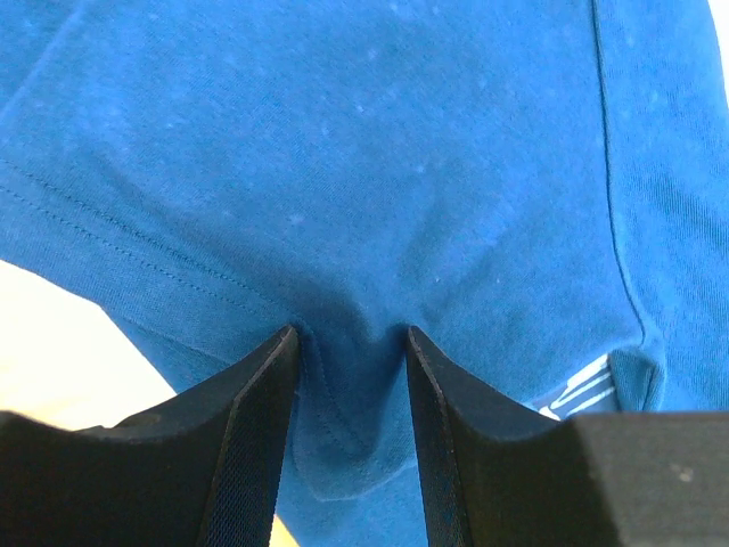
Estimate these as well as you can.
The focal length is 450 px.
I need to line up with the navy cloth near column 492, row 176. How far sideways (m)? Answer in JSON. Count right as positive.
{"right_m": 0.048}

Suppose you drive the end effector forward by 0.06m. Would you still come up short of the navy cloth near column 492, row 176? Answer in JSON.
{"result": false}

